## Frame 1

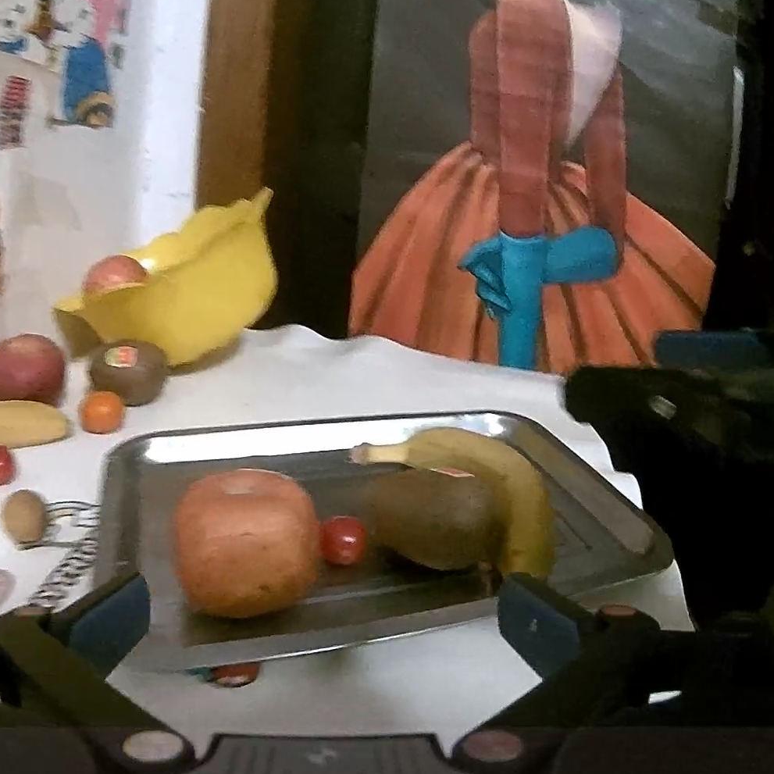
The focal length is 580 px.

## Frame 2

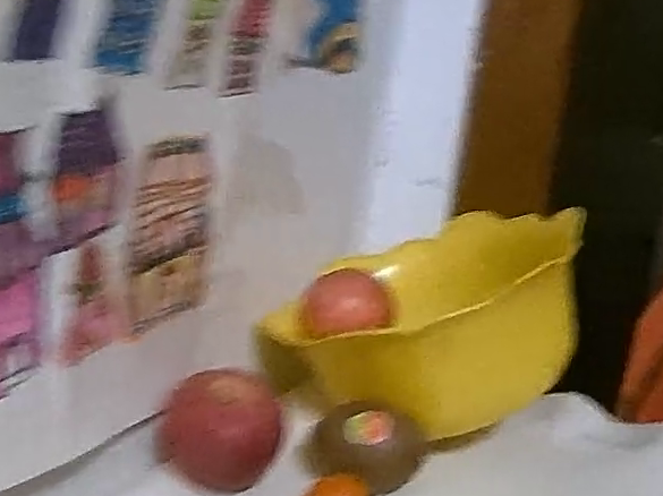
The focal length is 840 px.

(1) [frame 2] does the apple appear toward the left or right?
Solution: left
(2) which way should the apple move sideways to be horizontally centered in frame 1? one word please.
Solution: right
